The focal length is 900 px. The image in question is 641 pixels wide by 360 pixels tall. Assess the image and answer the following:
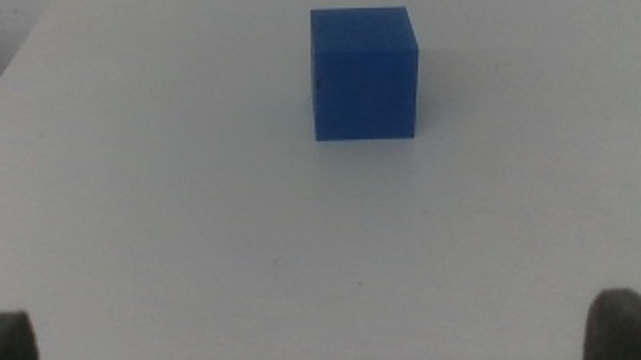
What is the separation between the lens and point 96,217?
409 millimetres

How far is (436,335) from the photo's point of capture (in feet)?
1.121

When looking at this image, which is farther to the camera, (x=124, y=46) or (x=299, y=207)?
(x=124, y=46)

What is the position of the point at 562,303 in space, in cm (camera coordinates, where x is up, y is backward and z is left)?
(-4.8, -35.5, -9.4)

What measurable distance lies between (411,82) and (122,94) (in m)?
0.173

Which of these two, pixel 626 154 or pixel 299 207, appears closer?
pixel 299 207

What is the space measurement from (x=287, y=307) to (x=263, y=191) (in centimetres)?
8.3

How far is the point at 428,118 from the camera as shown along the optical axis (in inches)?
18.82

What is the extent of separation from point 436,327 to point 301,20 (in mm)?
295

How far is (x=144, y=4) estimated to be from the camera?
24.31 inches

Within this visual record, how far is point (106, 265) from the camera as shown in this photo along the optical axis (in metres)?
0.381

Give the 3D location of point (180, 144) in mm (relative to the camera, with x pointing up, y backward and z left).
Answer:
(19, -463, 72)

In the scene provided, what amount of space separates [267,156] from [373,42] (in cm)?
7.7

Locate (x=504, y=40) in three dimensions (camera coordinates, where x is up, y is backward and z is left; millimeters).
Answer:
(86, -552, -113)

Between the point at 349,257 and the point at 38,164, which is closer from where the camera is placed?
the point at 349,257

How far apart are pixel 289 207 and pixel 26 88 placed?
20.0cm

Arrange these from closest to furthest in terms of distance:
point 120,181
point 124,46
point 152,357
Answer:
point 152,357 → point 120,181 → point 124,46

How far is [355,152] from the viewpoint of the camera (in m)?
0.452

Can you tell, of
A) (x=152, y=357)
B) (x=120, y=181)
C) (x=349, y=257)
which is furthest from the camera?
(x=120, y=181)

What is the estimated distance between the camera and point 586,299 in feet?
1.170

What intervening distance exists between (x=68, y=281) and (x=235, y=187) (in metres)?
0.092

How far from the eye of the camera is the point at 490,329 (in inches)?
13.54

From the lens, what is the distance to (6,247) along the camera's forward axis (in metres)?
0.393
